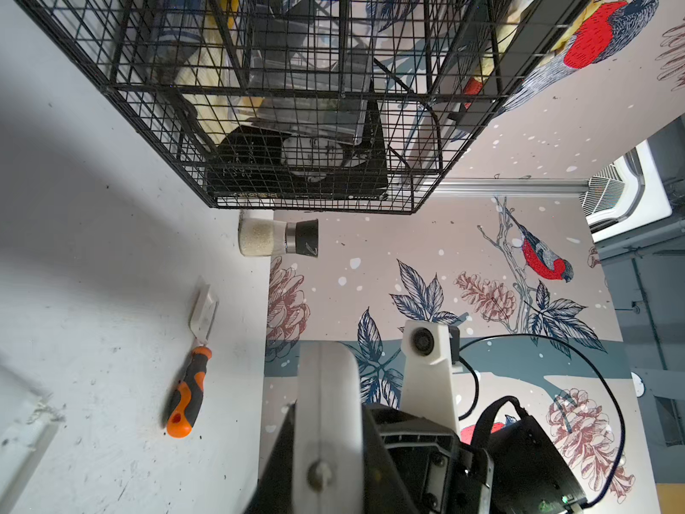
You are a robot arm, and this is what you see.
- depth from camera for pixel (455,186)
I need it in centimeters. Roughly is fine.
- 89 cm
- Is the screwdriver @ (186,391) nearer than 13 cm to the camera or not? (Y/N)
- N
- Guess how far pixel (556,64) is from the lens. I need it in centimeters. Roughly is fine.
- 55 cm
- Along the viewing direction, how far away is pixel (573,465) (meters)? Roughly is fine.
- 0.74 m
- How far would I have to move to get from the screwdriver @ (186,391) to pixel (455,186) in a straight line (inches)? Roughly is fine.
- 34 in
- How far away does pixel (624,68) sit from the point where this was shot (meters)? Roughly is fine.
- 0.57 m
